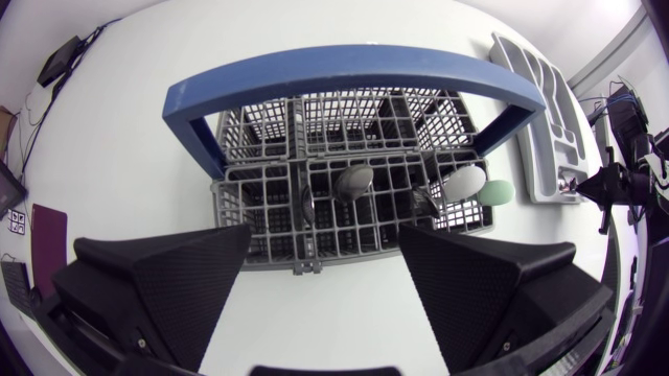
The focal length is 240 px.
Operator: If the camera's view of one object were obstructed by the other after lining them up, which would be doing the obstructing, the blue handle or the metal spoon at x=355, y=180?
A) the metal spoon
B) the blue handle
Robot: B
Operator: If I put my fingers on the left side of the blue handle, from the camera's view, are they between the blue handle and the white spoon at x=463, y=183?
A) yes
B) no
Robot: B
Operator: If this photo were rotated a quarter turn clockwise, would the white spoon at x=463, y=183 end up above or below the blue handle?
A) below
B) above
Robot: A
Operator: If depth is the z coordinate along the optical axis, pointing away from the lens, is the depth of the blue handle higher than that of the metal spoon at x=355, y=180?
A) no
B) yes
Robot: A
